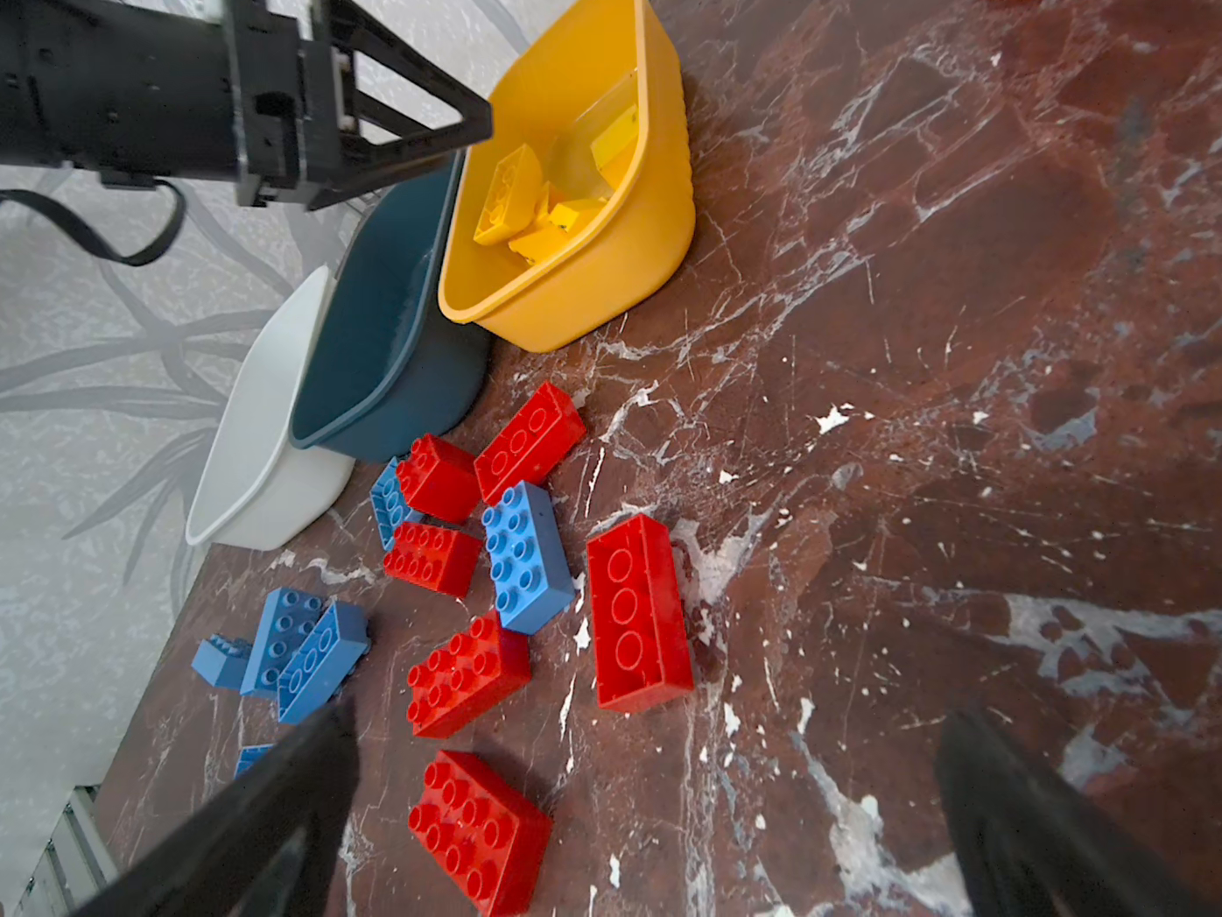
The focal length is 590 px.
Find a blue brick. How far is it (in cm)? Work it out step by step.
Pixel: (523, 539)
Edges: (506, 491), (543, 625)
Size in pixels = sqrt((543 - 506)^2 + (625 - 491)^2) = 139 px
Physical size ≈ 6.5 cm
Depth = focal length * physical size / size in pixels = 590 * 6.5 / 139 = 27.6 cm
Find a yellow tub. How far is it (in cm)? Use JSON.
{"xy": [604, 60], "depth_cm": 45.0}
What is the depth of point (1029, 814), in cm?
7.1
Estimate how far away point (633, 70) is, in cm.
45.1
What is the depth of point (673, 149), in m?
0.320
